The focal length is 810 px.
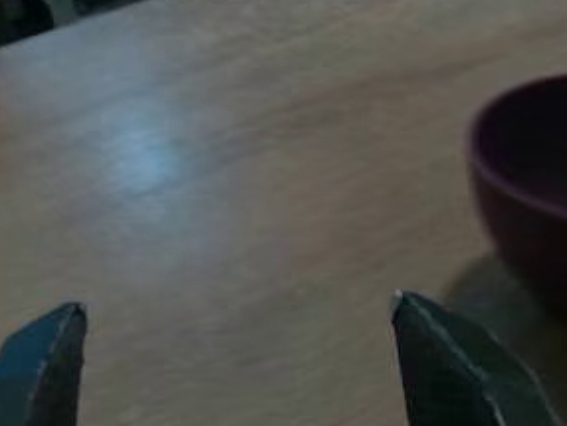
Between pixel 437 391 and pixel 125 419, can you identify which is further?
pixel 125 419

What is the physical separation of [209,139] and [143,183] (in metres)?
0.05

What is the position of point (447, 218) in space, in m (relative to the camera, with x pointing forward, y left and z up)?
(0.350, -0.067, -0.003)

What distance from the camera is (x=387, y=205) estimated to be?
36.2cm

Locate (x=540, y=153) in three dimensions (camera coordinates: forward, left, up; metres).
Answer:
(0.317, -0.094, 0.022)

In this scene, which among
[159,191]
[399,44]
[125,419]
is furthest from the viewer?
[399,44]

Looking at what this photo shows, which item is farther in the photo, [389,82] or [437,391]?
[389,82]

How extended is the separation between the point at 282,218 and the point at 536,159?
106 mm

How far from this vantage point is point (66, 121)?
45.9 cm

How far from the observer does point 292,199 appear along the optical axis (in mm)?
375

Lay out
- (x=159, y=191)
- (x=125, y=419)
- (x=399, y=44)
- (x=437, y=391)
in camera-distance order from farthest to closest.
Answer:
(x=399, y=44) → (x=159, y=191) → (x=125, y=419) → (x=437, y=391)

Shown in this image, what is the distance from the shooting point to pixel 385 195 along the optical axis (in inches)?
14.56

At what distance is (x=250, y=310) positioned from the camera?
31.7 cm

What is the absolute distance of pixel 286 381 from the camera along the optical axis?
0.935 feet

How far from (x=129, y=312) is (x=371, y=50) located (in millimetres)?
242

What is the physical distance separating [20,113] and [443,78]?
9.53 inches

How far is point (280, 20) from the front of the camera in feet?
1.77

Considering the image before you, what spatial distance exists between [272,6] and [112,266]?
27.5cm

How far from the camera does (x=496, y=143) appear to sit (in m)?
0.31

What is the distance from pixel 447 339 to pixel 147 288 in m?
0.25

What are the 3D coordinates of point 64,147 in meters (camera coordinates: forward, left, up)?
(0.436, 0.119, 0.036)

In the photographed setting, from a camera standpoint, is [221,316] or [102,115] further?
[102,115]

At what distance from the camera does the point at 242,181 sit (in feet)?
1.28
